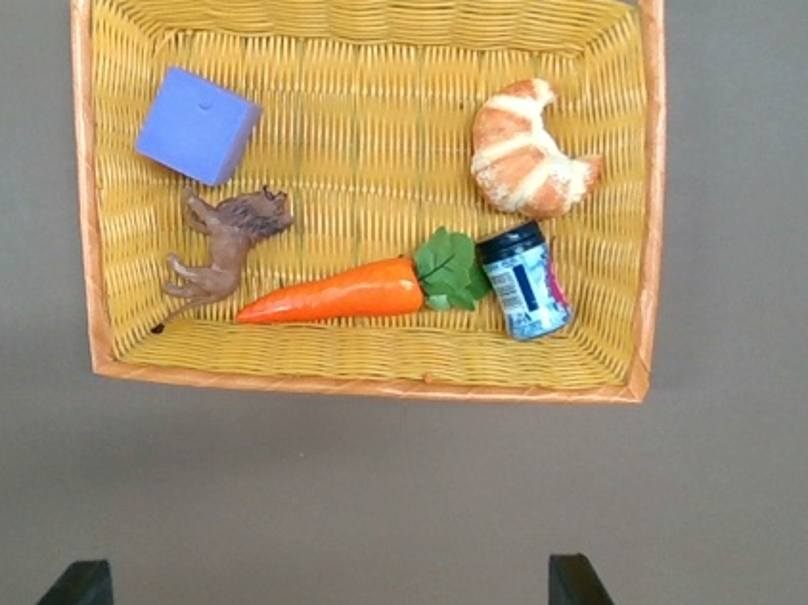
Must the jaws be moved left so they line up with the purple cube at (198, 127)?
Yes
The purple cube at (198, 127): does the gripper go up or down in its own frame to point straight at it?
Up
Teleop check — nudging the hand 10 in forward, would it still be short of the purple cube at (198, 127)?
Yes
